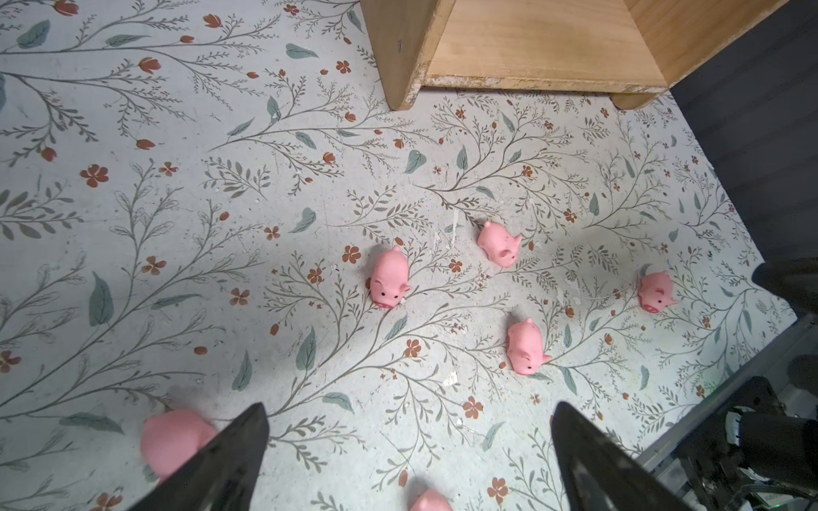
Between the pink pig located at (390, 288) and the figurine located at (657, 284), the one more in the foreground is the pink pig.
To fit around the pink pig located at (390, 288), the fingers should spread 3 cm.
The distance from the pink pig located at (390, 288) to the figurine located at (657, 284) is 33 cm.
